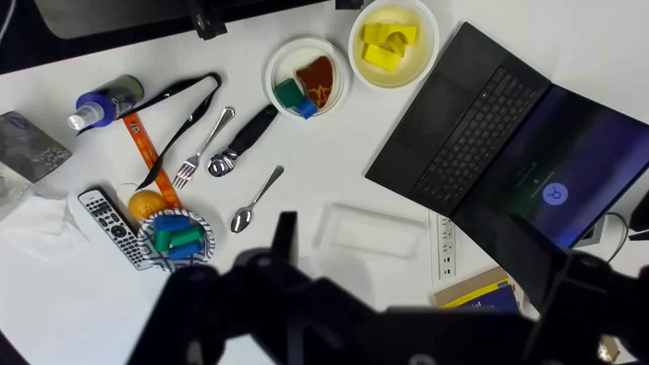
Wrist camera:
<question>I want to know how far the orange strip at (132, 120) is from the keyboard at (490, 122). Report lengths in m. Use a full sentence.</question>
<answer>Taking depth into account, the orange strip at (132, 120) and the keyboard at (490, 122) are 0.670 m apart.</answer>
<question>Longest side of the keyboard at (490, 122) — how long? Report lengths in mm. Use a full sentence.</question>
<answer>A ruler laid along the keyboard at (490, 122) would read about 291 mm.</answer>
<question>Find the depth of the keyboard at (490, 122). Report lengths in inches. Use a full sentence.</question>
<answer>The keyboard at (490, 122) has a depth from the camera of 28.8 in.</answer>
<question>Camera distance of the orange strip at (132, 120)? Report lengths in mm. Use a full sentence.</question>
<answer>In camera coordinates, the orange strip at (132, 120) has a depth of 661 mm.</answer>
